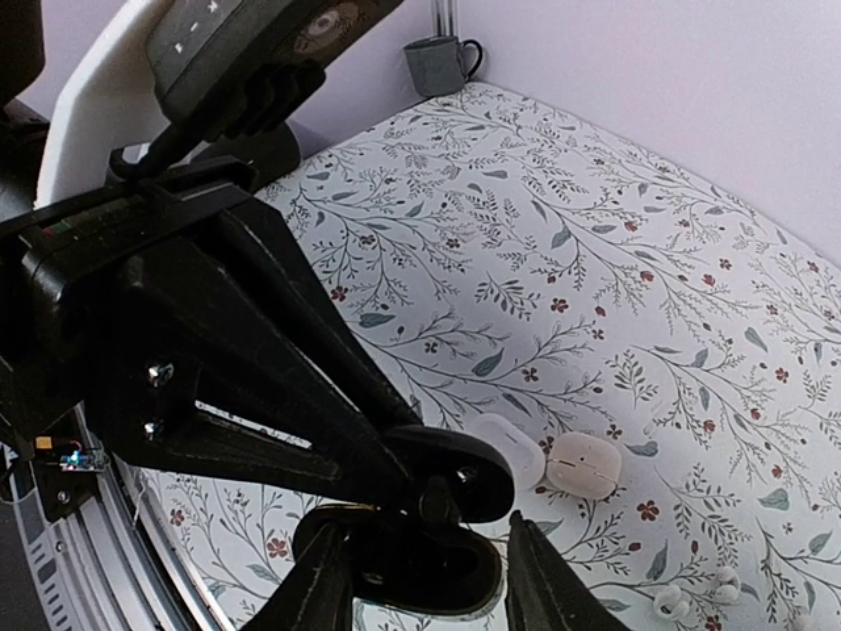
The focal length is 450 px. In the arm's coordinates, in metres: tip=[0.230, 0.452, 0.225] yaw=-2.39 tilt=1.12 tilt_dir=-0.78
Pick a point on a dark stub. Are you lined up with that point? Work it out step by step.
Dark stub: pixel (436, 501)
Going straight down, the gripper lands at: (428, 542)
Gap right in the image ≈ 0.003 m
Gap up in the image ≈ 0.009 m
Image right, in the arm's axes = (cos(yaw), sin(yaw)) = (cos(-2.39), sin(-2.39)) = (-0.731, -0.683)
Image up, in the arm's axes = (-sin(yaw), cos(yaw)) = (0.683, -0.731)
Move = gap right × image right + gap up × image up = 0.003 × (-0.731, -0.683) + 0.009 × (0.683, -0.731) = (0.004, -0.009) m
Goal = tip + move = (0.230, 0.452) + (0.004, -0.009) = (0.234, 0.443) m
Distance to move = √(0.004² + (-0.009)²) = 0.010 m
Lined up (within 0.02 m)? 0.010 < 0.02, so yes
